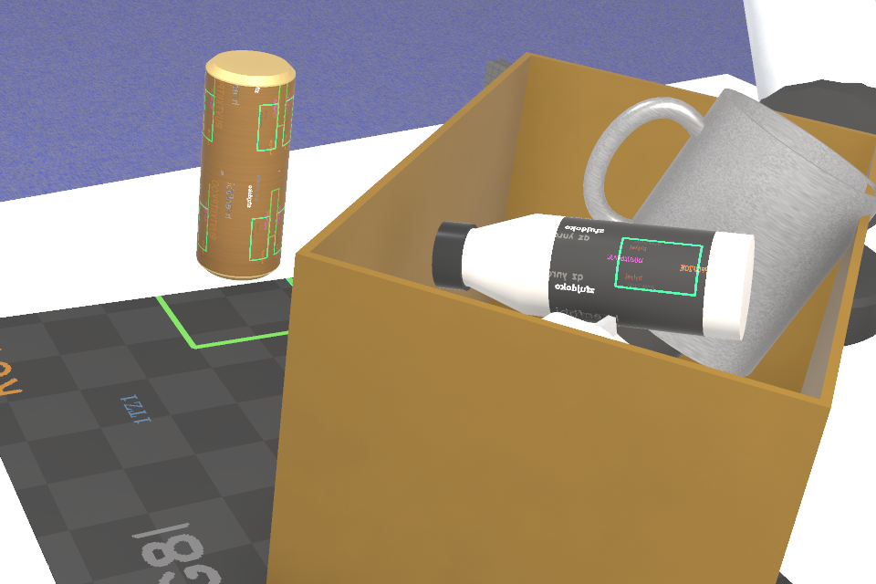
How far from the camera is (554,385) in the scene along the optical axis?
48.8cm

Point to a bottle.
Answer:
(604,271)

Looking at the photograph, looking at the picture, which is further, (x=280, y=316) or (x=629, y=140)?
(x=280, y=316)

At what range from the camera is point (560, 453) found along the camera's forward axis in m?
0.499

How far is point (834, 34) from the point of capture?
2.616 ft

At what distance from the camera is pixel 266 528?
2.058 ft

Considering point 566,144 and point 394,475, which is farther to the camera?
point 566,144

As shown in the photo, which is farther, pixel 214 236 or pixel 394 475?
pixel 214 236

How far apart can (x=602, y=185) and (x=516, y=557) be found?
0.650 feet

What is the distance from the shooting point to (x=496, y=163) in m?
0.748

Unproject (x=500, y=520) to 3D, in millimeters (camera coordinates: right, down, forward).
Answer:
(24, 89, 522)

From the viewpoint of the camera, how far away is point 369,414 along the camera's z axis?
523 mm

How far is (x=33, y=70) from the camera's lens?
300.5 centimetres

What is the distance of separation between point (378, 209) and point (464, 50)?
9.916ft

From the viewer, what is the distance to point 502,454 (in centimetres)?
50.9

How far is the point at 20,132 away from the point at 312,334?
2.341m

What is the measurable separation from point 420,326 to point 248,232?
0.342 m

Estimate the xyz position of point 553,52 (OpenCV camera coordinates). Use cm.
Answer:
(31.0, -64.3, 361.6)

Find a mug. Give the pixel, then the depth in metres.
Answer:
(745,199), 0.599 metres
